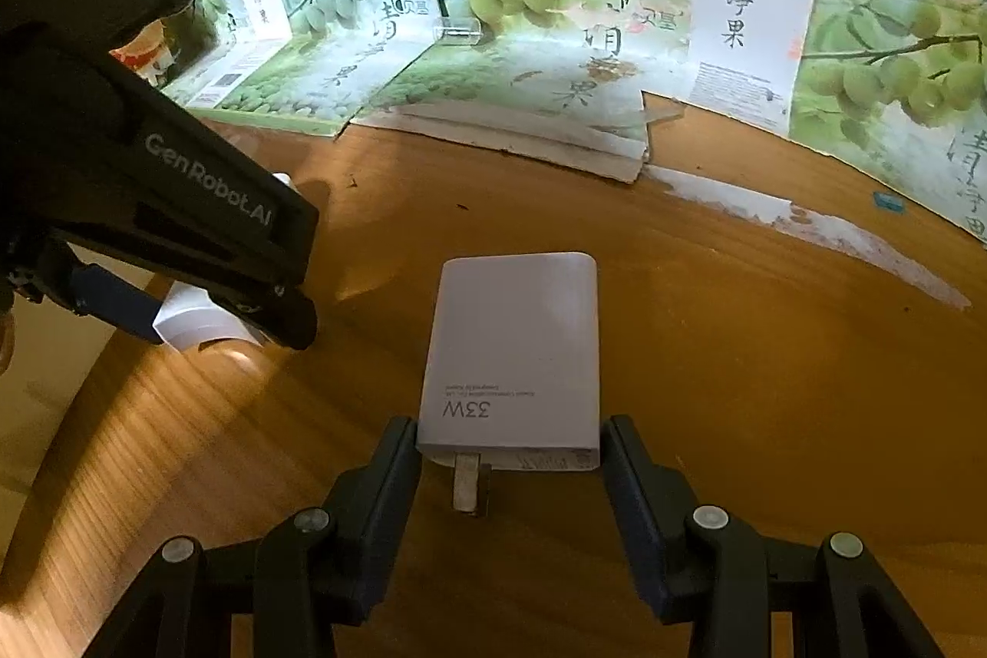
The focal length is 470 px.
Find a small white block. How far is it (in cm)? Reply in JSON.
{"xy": [511, 378], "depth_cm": 11.1}
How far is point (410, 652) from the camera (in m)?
0.10
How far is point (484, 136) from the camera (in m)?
0.20
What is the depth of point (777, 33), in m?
0.17
